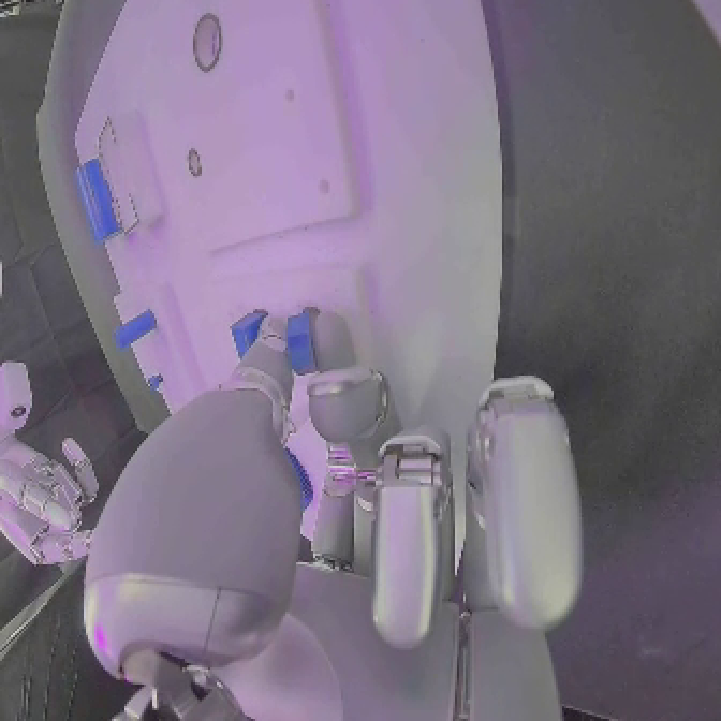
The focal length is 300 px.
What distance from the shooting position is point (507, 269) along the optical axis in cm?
9.7

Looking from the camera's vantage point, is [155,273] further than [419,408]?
Yes

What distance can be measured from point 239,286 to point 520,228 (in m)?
0.139

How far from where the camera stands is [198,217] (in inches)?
5.75

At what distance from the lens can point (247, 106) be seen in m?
0.104

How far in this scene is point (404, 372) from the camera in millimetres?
127

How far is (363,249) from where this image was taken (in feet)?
0.373

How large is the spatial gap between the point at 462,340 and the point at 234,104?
125 mm

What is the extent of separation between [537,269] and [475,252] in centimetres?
2.3

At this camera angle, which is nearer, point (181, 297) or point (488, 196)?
point (488, 196)

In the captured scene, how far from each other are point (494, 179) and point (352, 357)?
81 mm

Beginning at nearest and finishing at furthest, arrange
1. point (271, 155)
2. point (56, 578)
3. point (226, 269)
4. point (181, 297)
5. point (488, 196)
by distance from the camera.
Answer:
point (488, 196), point (271, 155), point (226, 269), point (181, 297), point (56, 578)

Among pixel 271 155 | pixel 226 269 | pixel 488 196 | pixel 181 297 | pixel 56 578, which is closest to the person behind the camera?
pixel 488 196

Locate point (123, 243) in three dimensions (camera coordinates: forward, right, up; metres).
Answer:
(0.226, -0.233, 0.104)

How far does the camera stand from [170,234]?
6.83 inches

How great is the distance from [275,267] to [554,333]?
0.122 metres

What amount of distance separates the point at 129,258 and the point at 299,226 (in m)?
0.232

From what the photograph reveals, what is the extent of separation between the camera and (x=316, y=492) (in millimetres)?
213

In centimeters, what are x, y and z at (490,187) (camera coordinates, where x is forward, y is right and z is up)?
(8.5, 4.2, 4.4)

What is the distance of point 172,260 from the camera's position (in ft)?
0.608

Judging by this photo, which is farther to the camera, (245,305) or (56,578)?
(56,578)

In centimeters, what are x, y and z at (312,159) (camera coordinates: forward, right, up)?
(10.2, -1.6, 6.2)

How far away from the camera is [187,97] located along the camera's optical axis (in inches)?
4.56
